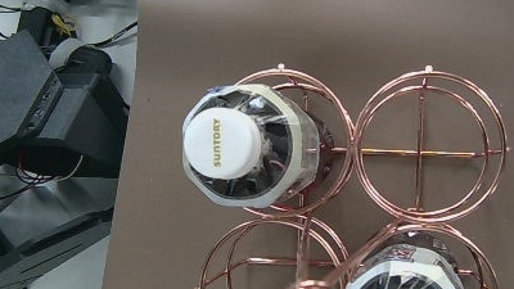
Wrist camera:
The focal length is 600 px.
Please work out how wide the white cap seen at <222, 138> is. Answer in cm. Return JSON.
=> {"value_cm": 3}
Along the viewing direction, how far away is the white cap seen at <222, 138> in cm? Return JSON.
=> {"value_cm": 26}
